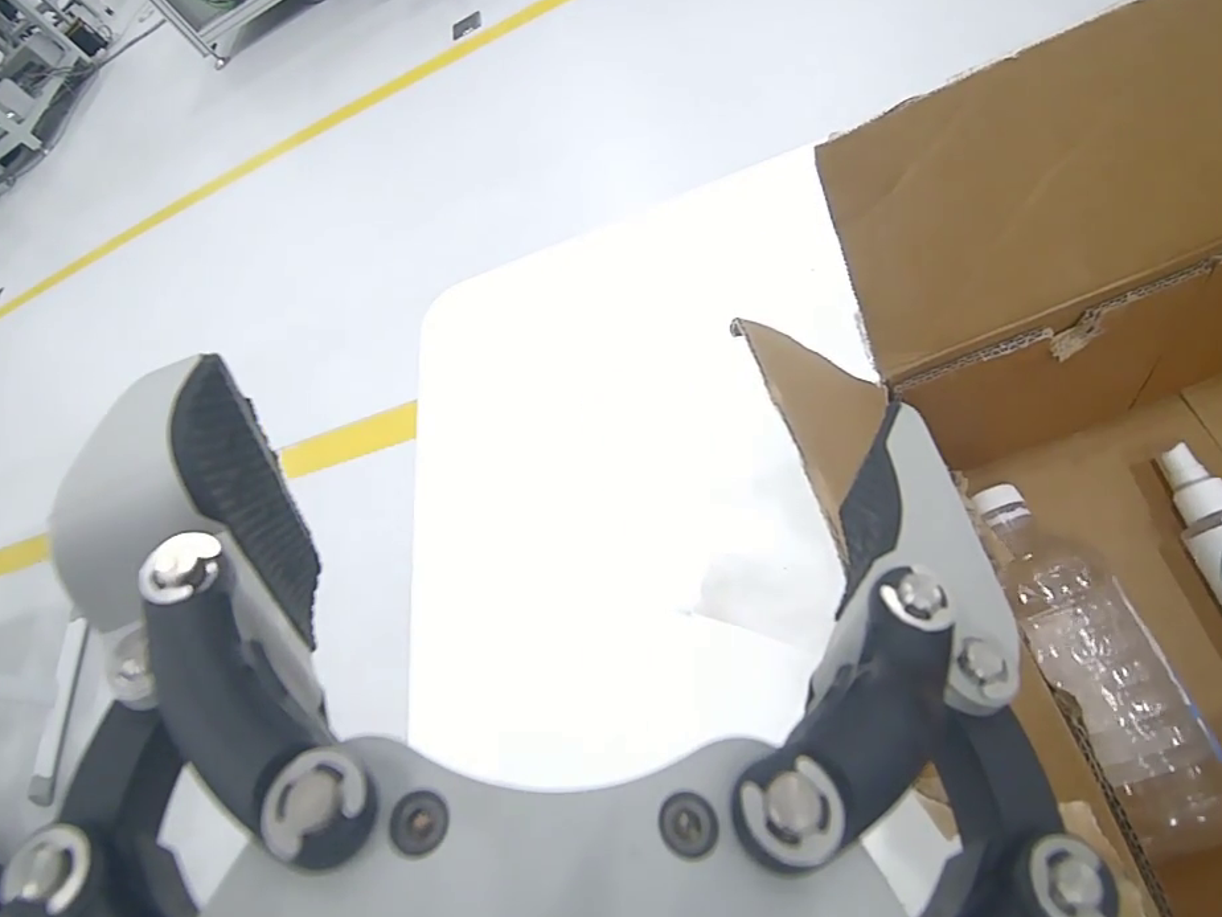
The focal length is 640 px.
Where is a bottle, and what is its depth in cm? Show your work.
Pixel: (1161, 762)
Opposite edges: (1000, 486), (1209, 845)
Apparent span = √((1209 − 1000)² + (845 − 486)²) = 415 px
Physical span ≈ 19.6 cm
Distance = focal length × physical span / apparent span = 640 × 19.6 / 415 = 30.2 cm
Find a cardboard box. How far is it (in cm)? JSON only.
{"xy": [1156, 228], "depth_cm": 25.7}
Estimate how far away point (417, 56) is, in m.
2.32
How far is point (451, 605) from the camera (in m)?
0.52
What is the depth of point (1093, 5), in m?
1.27
